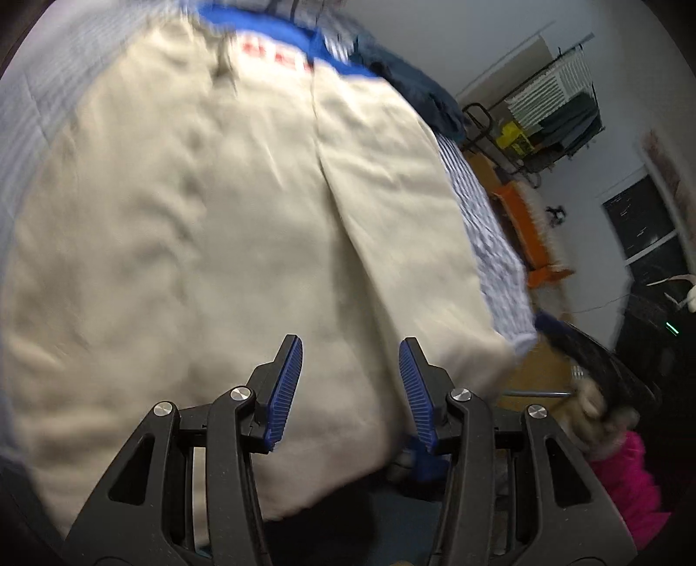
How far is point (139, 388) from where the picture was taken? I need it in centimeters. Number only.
9.8
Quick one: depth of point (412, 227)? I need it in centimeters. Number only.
28.2
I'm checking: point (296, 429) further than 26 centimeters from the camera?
No.
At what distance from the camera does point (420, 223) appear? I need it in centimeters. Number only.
29.0
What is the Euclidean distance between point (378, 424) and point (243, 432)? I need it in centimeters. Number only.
13.9
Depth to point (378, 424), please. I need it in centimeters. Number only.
17.6
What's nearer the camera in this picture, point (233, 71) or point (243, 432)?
point (243, 432)
